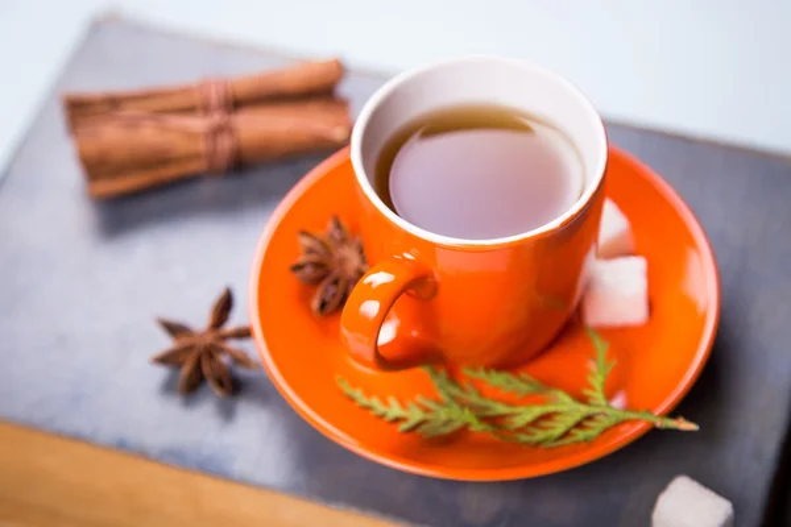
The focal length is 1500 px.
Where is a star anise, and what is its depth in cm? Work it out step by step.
Location: (206, 351)
Endpoints: (178, 390), (232, 297)
Span in pixels = √((232 − 178)² + (390 − 297)²) = 108 px
Real span ≈ 3.1 cm
Distance from the camera = focal length × real span ÷ span in pixels = 1500 × 3.1 ÷ 108 = 43.1 cm
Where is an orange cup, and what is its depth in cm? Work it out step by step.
Location: (471, 273)
Endpoints: (434, 360), (518, 62)
Span in pixels = √((518 − 434)² + (360 − 62)²) = 310 px
Real span ≈ 8.1 cm
Distance from the camera = focal length × real span ÷ span in pixels = 1500 × 8.1 ÷ 310 = 39.2 cm
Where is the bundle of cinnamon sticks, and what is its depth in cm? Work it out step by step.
Location: (206, 125)
Endpoints: (77, 149), (346, 102)
Span in pixels = √((346 − 77)² + (149 − 102)²) = 273 px
Real span ≈ 8.5 cm
Distance from the camera = focal length × real span ÷ span in pixels = 1500 × 8.5 ÷ 273 = 46.7 cm
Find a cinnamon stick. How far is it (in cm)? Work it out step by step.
Location: (208, 91)
Endpoints: (66, 112), (343, 73)
Span in pixels = √((343 − 66)² + (112 − 73)²) = 280 px
Real span ≈ 8.7 cm
Distance from the camera = focal length × real span ÷ span in pixels = 1500 × 8.7 ÷ 280 = 46.6 cm
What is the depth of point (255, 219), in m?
0.463
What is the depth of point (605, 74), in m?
0.576
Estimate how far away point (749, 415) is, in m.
0.415
